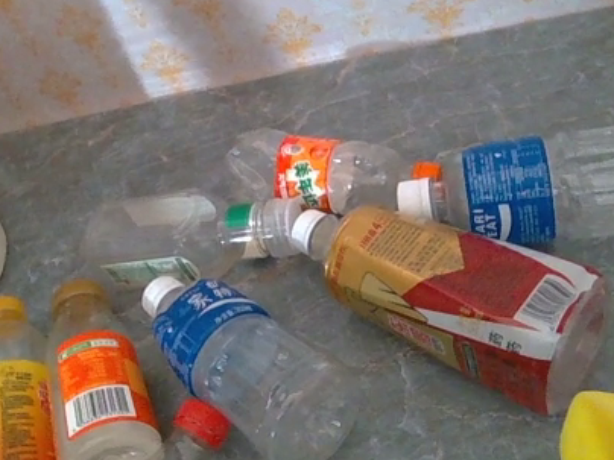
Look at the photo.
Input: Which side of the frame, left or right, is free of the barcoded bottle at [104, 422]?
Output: right
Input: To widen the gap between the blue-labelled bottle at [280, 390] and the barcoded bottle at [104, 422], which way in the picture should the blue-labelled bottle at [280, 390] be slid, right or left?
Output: right
